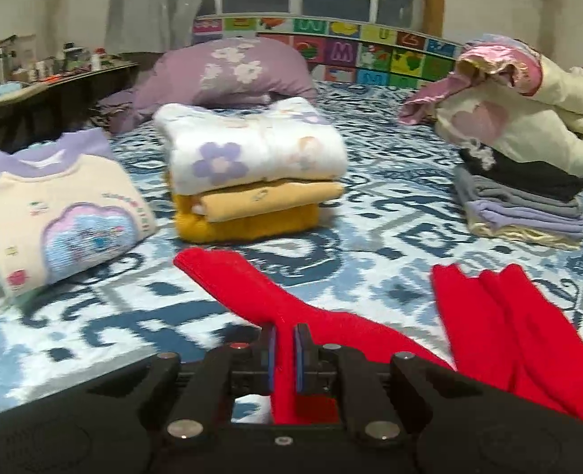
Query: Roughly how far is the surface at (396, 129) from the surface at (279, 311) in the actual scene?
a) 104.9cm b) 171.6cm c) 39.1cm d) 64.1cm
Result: a
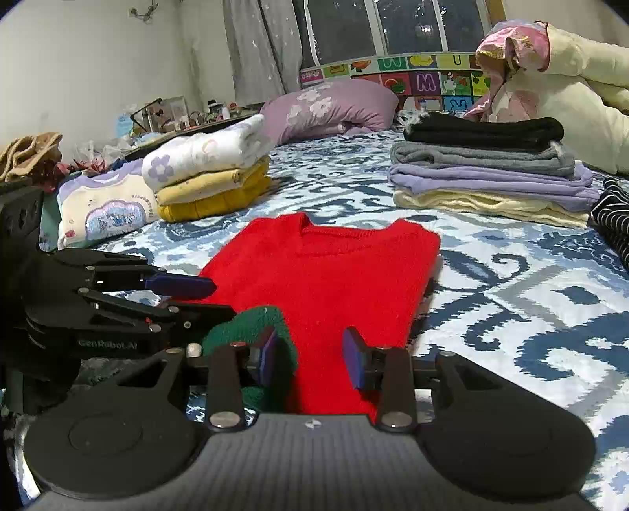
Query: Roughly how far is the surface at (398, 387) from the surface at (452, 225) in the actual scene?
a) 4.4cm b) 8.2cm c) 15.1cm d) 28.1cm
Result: d
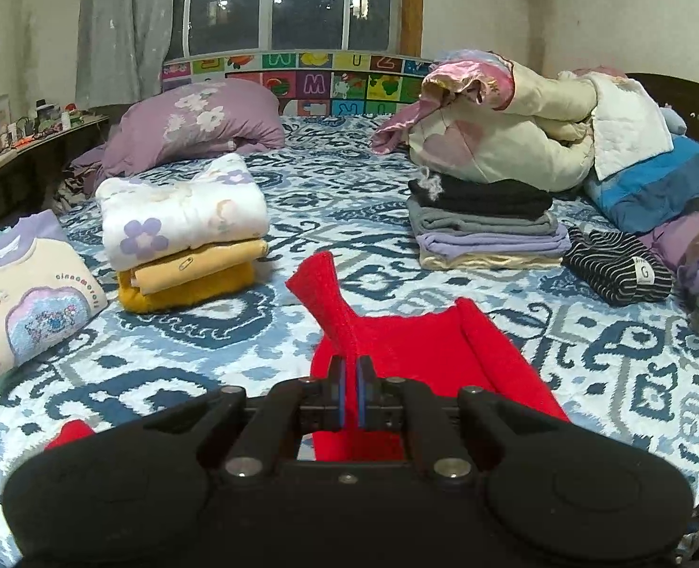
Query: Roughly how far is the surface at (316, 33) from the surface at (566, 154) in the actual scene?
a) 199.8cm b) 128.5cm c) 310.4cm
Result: b
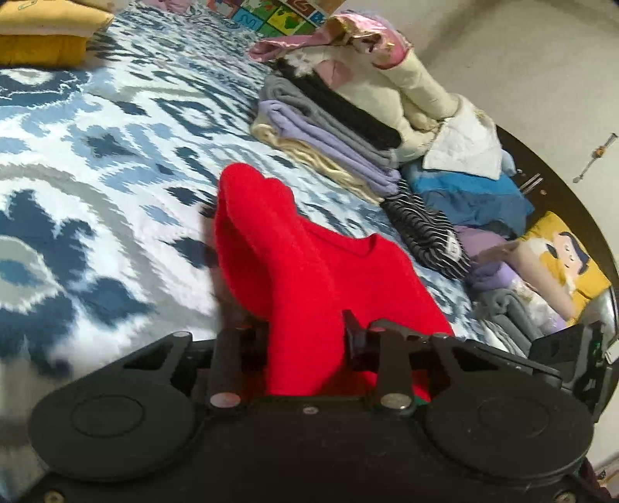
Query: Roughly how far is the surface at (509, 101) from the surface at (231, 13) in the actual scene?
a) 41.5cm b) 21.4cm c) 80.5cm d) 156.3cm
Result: d
